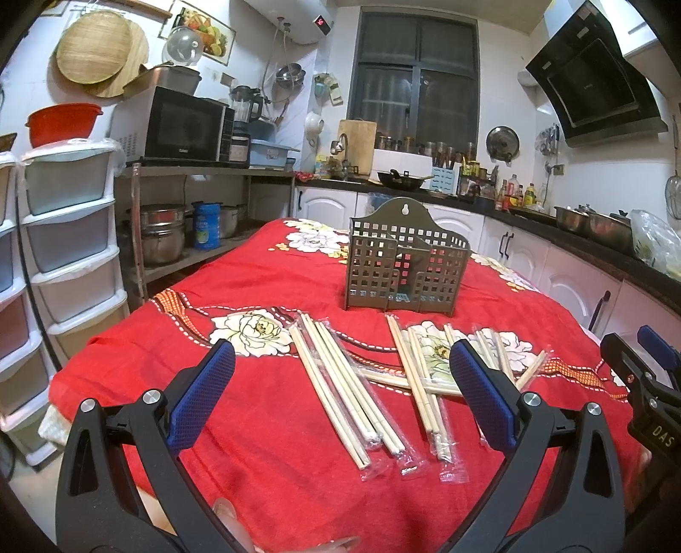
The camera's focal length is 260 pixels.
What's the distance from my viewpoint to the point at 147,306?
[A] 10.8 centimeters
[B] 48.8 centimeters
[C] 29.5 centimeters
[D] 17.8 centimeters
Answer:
C
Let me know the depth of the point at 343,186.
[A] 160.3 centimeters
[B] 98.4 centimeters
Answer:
A
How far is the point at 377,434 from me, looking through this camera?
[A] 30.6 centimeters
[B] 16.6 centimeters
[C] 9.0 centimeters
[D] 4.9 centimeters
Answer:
B
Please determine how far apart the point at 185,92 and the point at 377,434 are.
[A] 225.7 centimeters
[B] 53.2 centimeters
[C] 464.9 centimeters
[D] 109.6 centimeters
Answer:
D
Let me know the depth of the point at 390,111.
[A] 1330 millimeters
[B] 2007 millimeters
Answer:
B
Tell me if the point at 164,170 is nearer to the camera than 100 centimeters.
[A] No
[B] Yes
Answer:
B
